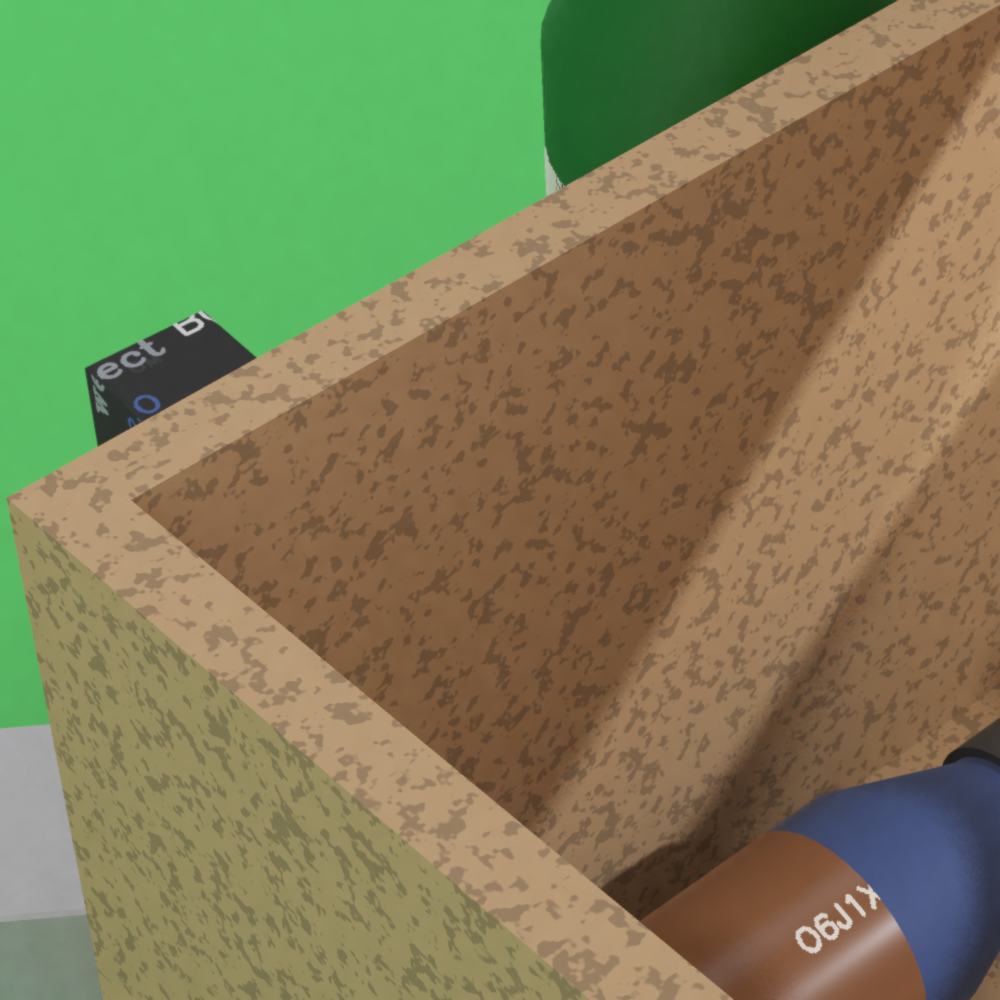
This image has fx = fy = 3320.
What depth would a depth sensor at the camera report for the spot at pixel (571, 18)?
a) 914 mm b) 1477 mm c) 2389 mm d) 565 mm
d)
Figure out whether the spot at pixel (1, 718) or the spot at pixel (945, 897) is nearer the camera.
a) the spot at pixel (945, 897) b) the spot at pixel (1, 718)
a)
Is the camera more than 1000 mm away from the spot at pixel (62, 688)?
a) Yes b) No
b)
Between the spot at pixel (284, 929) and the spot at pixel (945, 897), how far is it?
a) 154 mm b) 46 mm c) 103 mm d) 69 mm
a)
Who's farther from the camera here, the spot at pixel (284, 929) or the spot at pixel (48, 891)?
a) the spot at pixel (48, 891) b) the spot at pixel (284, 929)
a)
